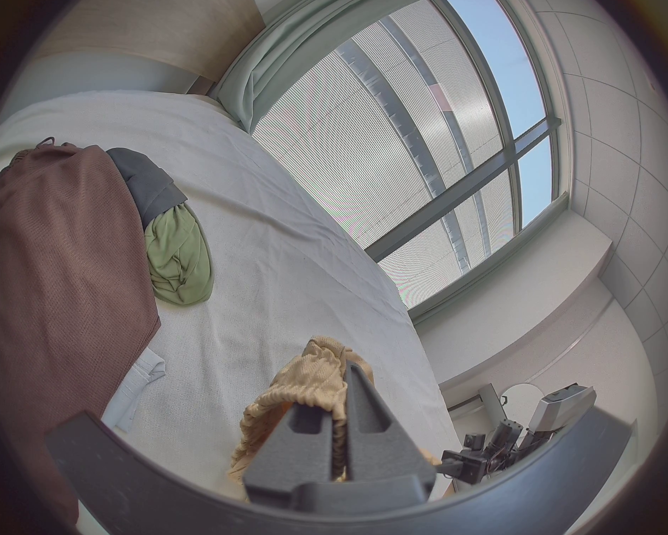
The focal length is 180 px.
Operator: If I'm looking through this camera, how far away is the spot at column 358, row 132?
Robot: From the lens, the spot at column 358, row 132 is about 943 mm away.
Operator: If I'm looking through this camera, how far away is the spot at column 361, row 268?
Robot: From the lens, the spot at column 361, row 268 is about 991 mm away.
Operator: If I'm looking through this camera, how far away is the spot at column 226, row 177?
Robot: From the lens, the spot at column 226, row 177 is about 412 mm away.
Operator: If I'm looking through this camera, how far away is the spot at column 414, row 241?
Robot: From the lens, the spot at column 414, row 241 is about 1461 mm away.
